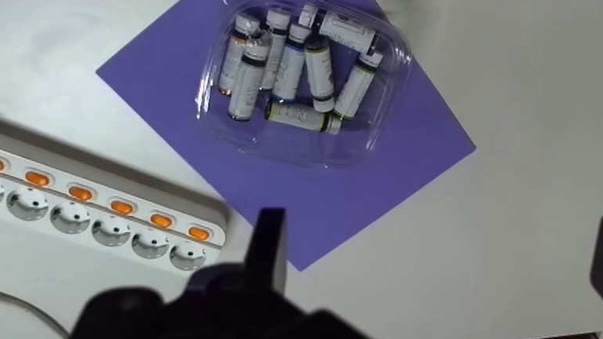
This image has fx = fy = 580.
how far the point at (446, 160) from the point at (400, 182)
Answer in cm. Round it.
6cm
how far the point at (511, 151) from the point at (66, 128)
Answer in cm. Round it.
49cm
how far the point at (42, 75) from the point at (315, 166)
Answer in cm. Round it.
29cm
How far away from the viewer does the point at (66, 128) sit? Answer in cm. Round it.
60cm
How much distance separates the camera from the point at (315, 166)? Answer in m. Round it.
0.64m
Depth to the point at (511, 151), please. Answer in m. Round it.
0.66m
